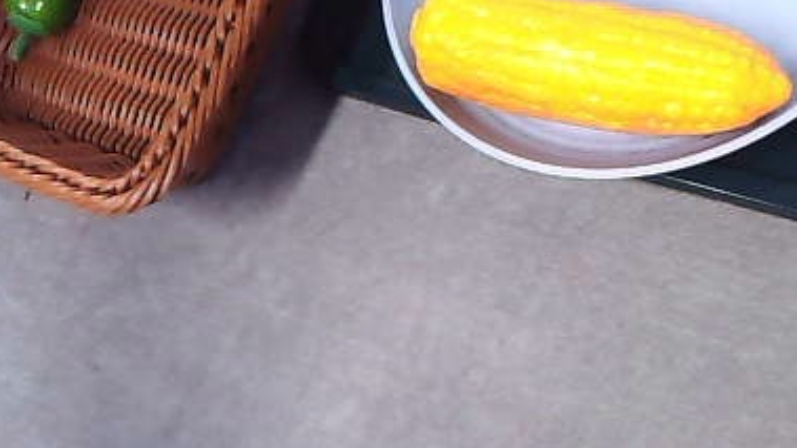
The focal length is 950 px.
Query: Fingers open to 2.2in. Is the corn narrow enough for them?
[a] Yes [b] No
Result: [a] Yes
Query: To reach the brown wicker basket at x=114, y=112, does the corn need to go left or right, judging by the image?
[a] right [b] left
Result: [b] left
